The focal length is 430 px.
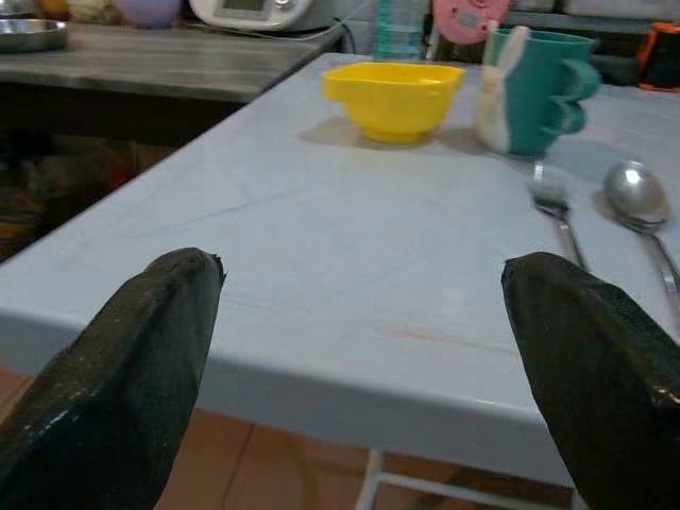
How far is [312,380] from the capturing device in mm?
153

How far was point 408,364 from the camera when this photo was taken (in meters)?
0.16

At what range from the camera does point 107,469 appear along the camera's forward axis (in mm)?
58

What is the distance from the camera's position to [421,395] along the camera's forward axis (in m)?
0.15

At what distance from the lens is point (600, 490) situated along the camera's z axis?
0.07 m

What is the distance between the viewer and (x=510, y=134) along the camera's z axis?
1.129 ft

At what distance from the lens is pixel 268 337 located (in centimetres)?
16.6

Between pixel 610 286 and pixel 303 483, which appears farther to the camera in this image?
pixel 303 483

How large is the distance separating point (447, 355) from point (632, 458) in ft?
0.33

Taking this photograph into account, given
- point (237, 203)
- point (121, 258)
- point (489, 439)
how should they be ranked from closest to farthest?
point (489, 439), point (121, 258), point (237, 203)

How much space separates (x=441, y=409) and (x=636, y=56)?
77.6 centimetres

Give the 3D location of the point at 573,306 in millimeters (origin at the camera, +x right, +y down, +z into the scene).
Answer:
(41, 10, 75)

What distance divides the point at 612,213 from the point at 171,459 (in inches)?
11.00

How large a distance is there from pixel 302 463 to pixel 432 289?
0.84m

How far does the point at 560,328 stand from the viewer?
7.8 cm

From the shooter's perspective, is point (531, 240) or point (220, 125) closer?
point (531, 240)

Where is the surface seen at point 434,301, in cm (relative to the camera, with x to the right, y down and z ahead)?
(4.2, 2.4, 18.9)

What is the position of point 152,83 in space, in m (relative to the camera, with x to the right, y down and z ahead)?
(-0.240, -0.210, 0.546)

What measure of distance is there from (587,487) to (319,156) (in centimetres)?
29.1

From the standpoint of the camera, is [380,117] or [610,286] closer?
[610,286]

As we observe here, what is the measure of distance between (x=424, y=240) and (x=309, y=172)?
11.3 cm

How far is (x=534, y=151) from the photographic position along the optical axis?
1.119 feet

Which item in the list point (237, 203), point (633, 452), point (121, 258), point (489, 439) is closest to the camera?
point (633, 452)
